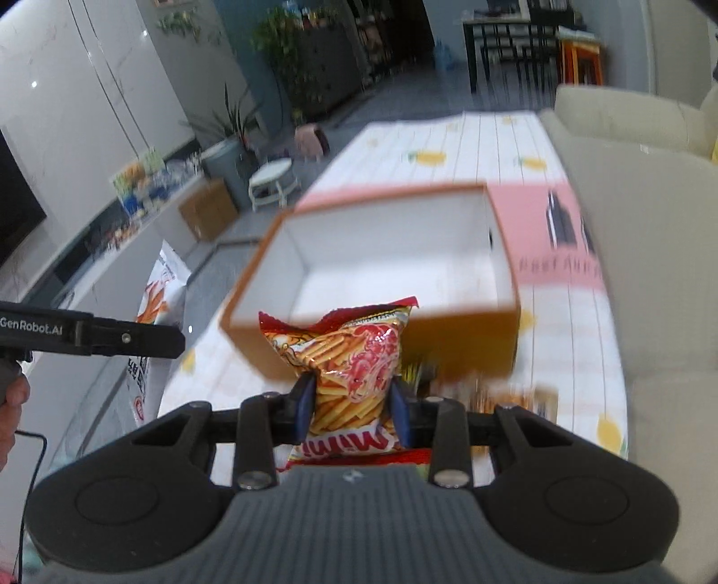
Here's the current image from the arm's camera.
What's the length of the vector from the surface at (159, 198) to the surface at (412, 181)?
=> 150.0 cm
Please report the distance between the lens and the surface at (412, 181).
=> 66.6 cm
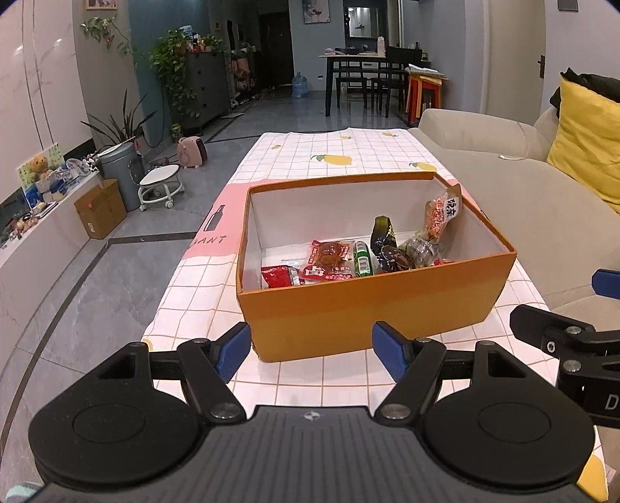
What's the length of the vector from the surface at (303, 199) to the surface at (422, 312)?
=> 23.6 cm
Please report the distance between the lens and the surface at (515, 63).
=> 168.4 cm
